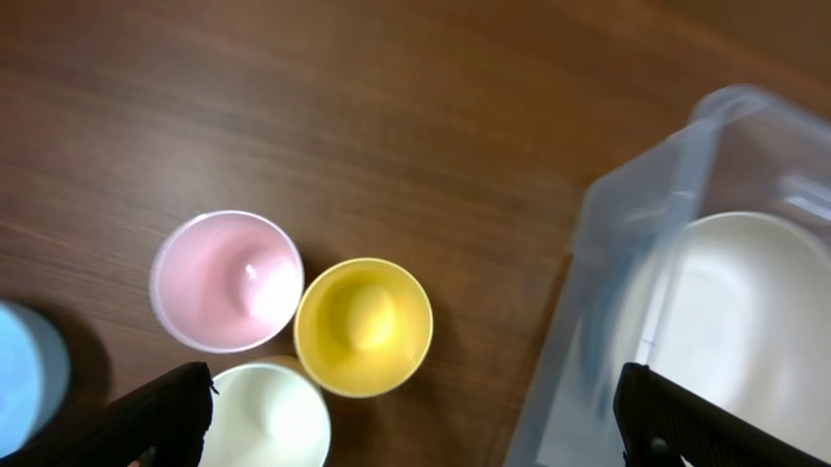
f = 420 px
Question: Which is it in the photo: is the white bowl at 269,432 to the left or to the right of the blue bowl at 33,349?
a) right
b) left
Answer: a) right

Question: Picture-wise, does getting the blue bowl at 33,349 to the white bowl at 269,432 require moving it down or up?
a) down
b) up
Answer: a) down

Question: If you use the blue bowl at 33,349 as a reference, is the yellow cup at 365,315 on the left or the right in the photo?
a) left
b) right
Answer: b) right

Question: Would the gripper fingertips undershoot the white bowl at 269,432 given a forward move of 6.7 cm?
a) No
b) Yes
Answer: b) Yes

